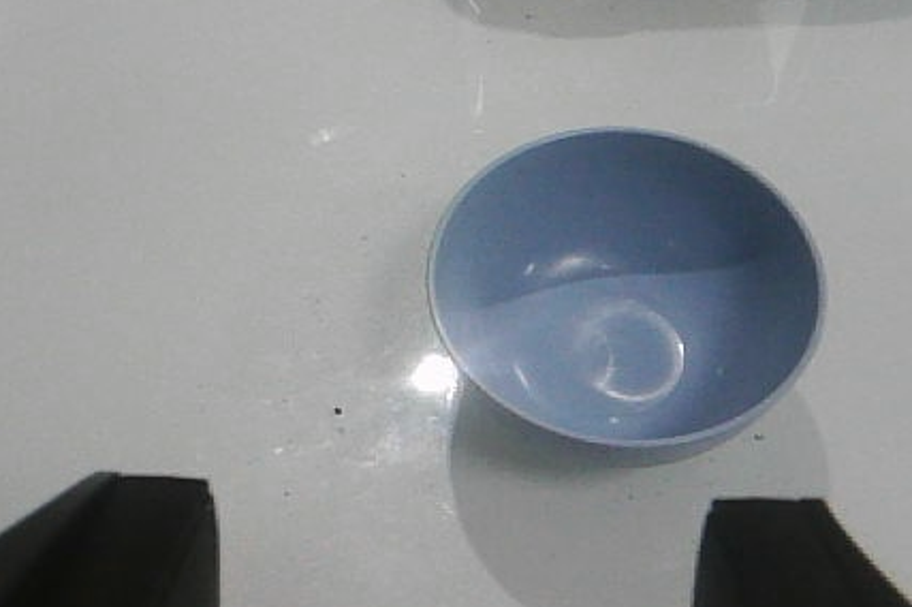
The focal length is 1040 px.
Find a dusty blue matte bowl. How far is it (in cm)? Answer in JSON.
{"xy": [624, 285], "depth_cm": 41.6}
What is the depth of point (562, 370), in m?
0.396
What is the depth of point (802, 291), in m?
0.360
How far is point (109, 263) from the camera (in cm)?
43.9
